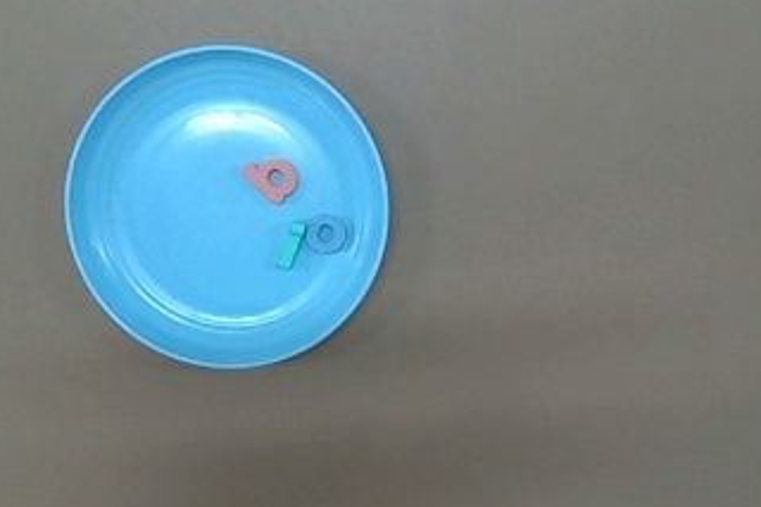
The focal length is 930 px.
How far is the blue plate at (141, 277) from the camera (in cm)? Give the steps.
Physical size ≈ 19.7 cm
Edge pixels: (65, 207), (388, 207)
Size in the image = 388 − 65 = 323 px
Distance = focal length × physical size / size in the image = 930 × 19.7 / 323 = 56.7 cm
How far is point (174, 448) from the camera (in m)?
0.615
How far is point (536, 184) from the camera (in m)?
0.579
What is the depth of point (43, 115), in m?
0.574
